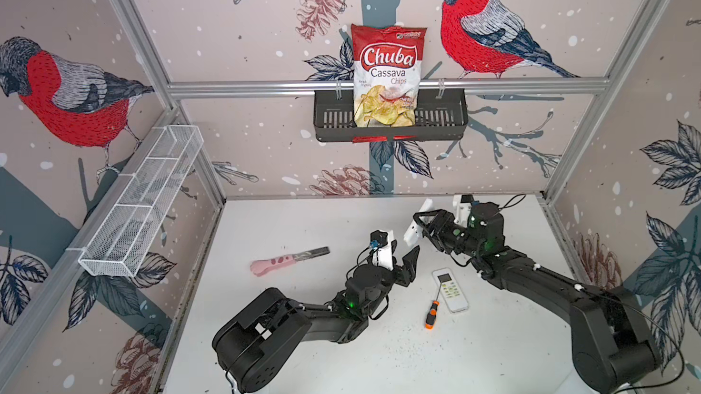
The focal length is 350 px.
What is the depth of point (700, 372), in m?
0.713
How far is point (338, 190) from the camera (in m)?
1.265
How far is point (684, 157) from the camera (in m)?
0.728
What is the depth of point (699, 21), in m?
0.698
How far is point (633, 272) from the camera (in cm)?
88.3
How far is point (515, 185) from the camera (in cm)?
124.9
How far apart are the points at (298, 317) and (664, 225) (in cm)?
83.1
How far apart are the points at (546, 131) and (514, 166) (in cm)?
15.6
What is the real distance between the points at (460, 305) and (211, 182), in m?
0.910
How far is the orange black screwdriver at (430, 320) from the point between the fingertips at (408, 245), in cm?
22.0
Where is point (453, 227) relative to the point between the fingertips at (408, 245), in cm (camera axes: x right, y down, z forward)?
9.6, -4.4, -5.7
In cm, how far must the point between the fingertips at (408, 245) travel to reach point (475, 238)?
18.0
